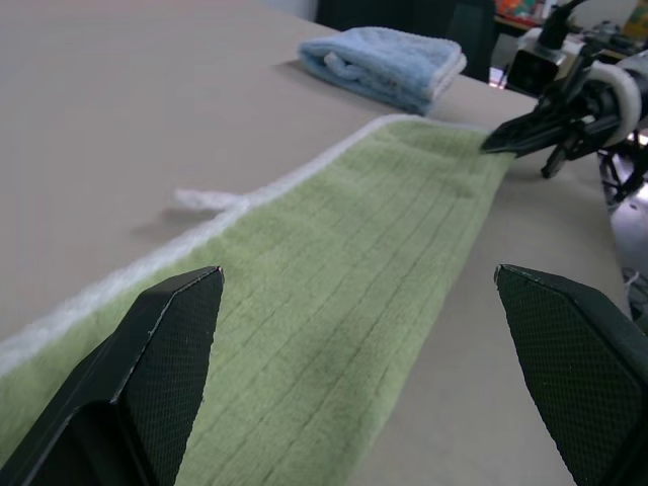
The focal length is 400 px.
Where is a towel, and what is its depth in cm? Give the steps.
Location: (401, 70)
Edges: (299, 52), (451, 80)
Size in the image = √((451 - 299)² + (80 - 52)²) = 155 px
Real size ≈ 16.5 cm
Depth = focal length × real size / size in the image = 400 × 16.5 / 155 = 42.6 cm
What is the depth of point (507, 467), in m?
0.14
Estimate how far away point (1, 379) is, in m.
0.12
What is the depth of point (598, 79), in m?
0.32
